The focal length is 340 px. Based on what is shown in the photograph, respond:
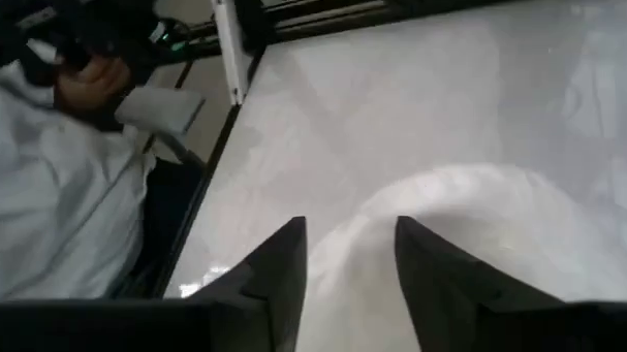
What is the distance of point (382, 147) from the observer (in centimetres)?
36.0

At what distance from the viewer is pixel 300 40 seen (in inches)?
20.57

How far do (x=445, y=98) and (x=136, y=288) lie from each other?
1.409ft

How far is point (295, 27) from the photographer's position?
0.498 meters

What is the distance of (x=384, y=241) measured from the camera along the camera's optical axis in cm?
30.4

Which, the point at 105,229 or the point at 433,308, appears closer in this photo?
the point at 433,308

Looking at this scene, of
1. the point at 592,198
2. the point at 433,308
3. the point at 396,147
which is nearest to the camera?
the point at 433,308

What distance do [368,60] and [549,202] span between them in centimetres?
27.1

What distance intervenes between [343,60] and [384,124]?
0.446 ft

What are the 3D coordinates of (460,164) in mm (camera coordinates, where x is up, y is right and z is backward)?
(11, 137, -310)

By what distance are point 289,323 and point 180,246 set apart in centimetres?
37.6

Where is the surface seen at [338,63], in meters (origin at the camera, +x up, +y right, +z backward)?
(0.155, 0.034, -0.459)

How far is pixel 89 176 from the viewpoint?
0.450 meters

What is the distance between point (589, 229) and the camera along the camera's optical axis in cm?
24.2

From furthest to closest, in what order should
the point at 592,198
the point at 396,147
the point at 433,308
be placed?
the point at 396,147 > the point at 592,198 > the point at 433,308

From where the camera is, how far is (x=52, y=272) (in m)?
0.420

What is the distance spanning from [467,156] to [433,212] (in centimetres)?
6.5

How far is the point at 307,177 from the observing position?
0.385 m

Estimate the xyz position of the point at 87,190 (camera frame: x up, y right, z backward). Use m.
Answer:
(-0.019, -0.302, -0.447)

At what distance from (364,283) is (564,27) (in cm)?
32.8

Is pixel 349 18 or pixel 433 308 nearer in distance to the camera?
pixel 433 308

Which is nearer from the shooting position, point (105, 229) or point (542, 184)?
point (542, 184)

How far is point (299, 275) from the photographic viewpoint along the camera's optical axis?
0.271 ft
